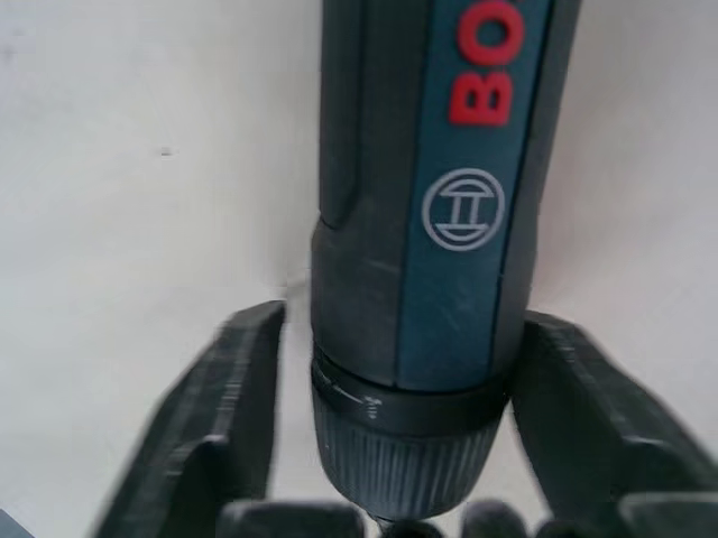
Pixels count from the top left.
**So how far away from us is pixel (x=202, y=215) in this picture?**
Roughly 3.5 in from the viewpoint.

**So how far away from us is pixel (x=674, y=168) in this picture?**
Roughly 2.9 in from the viewpoint.

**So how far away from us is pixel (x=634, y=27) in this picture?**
Roughly 2.6 in from the viewpoint.

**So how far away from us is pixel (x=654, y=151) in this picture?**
Roughly 2.9 in from the viewpoint.

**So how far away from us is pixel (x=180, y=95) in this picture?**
Roughly 3.1 in from the viewpoint.

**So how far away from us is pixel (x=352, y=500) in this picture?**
Roughly 3.4 in from the viewpoint.

